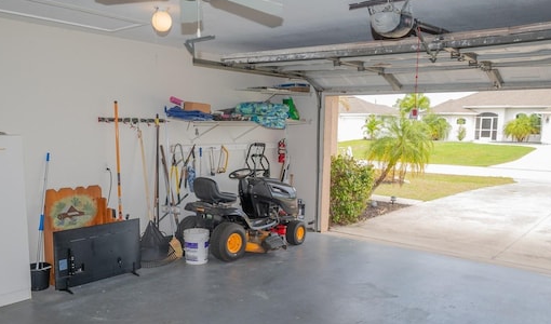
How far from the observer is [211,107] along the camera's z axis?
6.12 metres

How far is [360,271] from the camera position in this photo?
16.1 feet

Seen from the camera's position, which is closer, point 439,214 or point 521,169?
point 439,214

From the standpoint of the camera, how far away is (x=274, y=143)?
23.6 ft

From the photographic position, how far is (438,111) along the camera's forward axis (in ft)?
72.2

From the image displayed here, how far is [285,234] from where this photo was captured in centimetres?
588

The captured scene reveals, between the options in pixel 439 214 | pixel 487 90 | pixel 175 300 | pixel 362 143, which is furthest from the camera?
pixel 362 143

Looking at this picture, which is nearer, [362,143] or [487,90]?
[487,90]

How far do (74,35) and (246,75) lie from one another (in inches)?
108

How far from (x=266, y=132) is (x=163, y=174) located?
207 cm

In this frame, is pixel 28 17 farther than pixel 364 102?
No

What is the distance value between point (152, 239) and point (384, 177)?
636cm

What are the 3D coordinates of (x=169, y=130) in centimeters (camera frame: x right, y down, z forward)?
(-141, -42, 559)

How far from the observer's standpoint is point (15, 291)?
384 centimetres

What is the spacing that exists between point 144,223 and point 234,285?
1738 millimetres

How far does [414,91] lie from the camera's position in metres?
5.87

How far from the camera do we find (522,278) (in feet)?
15.9

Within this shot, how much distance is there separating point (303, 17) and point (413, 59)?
4.84 ft

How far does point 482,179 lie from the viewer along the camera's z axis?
14.8m

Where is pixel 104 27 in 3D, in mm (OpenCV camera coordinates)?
(-1810, -1421, 4418)

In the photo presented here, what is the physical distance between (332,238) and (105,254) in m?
3.37

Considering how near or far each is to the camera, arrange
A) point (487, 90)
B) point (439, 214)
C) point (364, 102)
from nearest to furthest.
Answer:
point (487, 90) → point (439, 214) → point (364, 102)

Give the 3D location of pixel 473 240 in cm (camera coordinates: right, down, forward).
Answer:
(313, 124, 695)
